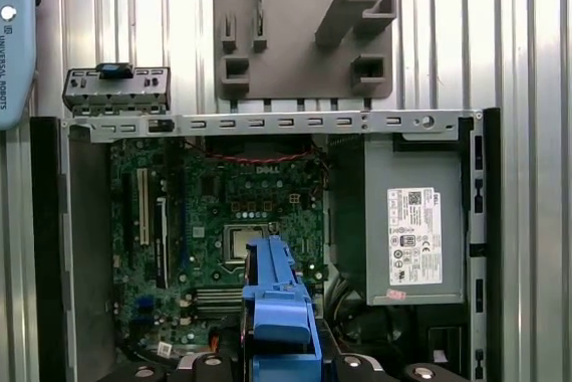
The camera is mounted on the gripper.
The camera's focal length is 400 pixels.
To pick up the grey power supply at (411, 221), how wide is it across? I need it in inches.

The grey power supply at (411, 221): about 3.1 in.

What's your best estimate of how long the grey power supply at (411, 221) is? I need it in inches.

Probably 4.7 in.

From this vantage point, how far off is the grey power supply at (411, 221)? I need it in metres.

It's roughly 0.315 m from the lens.

